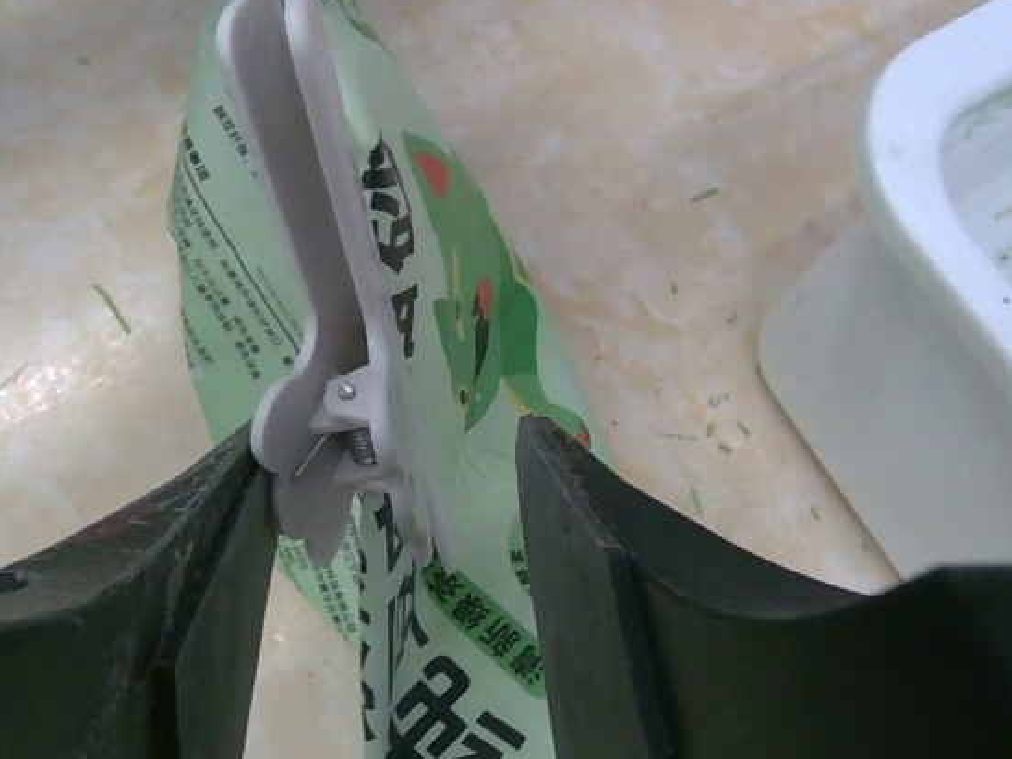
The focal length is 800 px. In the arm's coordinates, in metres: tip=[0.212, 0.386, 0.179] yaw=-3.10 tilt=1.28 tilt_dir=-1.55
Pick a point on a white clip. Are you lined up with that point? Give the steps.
White clip: pixel (318, 242)
Spot straight below the gripper: (405, 431)
Gap right in the image ~ -0.016 m
Gap up in the image ~ 0.020 m
Image right, in the arm's axes = (cos(yaw), sin(yaw)) = (cos(-3.10), sin(-3.10)) = (-0.999, -0.042)
Image up, in the arm's axes = (-sin(yaw), cos(yaw)) = (0.042, -0.999)
Move = gap right * image right + gap up * image up = -0.016 * (-0.999, -0.042) + 0.020 * (0.042, -0.999) = (0.017, -0.019) m
Target = tip + move = (0.212, 0.386) + (0.017, -0.019) = (0.229, 0.367) m
Length of the move = sqrt(0.017**2 + (-0.019)**2) = 0.025 m
Lined up (within 0.02 m)? 0.025 >= 0.02, so no
